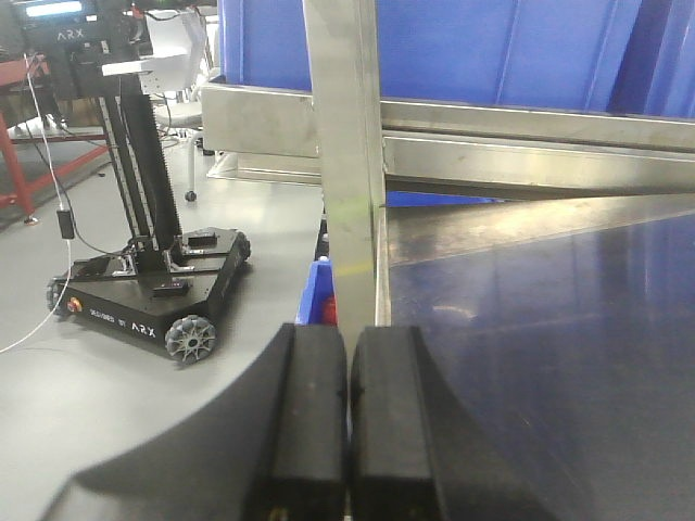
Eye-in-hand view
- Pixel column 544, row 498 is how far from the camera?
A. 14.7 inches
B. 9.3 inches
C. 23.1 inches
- B
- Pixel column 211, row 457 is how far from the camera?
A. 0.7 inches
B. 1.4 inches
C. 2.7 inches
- C
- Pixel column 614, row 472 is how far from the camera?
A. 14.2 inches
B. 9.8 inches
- B
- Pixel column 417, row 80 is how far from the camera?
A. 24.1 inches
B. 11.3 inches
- A
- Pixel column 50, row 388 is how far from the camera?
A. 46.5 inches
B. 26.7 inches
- A
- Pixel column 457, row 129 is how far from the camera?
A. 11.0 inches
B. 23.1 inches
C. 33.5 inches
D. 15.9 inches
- B
